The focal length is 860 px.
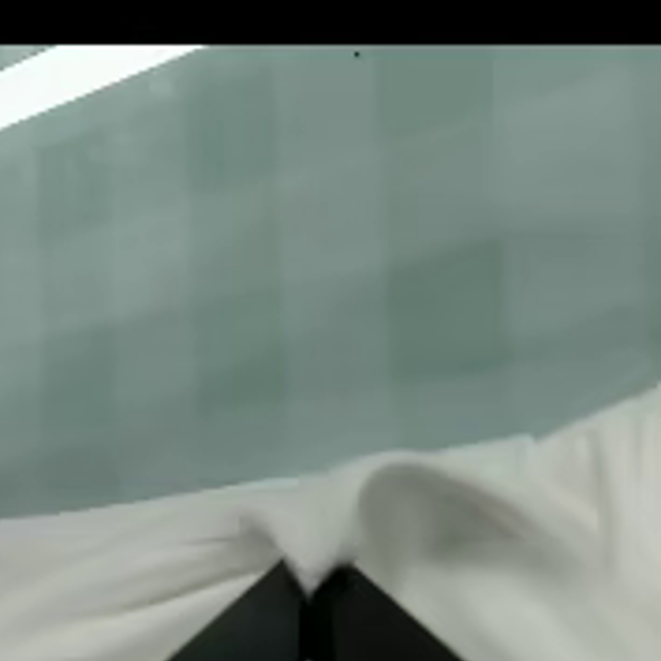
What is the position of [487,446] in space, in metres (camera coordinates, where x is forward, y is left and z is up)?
(0.260, -0.048, -0.035)

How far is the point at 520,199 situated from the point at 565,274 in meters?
0.027

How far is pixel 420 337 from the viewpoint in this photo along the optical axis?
27.7 cm

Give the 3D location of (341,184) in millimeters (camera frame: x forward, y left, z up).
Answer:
(298, -4, 49)

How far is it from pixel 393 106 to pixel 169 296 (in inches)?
4.30

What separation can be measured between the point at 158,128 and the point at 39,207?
0.070 meters

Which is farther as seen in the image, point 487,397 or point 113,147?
point 113,147

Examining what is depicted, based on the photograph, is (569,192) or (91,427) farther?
(91,427)

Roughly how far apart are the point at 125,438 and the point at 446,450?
0.135 metres

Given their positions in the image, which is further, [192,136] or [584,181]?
[192,136]

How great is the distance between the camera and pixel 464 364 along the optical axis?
0.268 metres

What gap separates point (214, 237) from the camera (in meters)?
0.322

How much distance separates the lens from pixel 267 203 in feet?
1.023

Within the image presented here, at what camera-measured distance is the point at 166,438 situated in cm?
32.3

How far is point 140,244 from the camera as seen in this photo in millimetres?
340

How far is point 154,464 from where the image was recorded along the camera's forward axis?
0.324 meters

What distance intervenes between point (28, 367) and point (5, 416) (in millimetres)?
25

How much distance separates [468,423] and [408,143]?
0.308 ft

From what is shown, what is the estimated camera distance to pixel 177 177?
0.334 meters

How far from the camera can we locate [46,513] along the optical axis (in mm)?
349

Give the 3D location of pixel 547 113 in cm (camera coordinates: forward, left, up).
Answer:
(26.5, -6.5, 6.4)
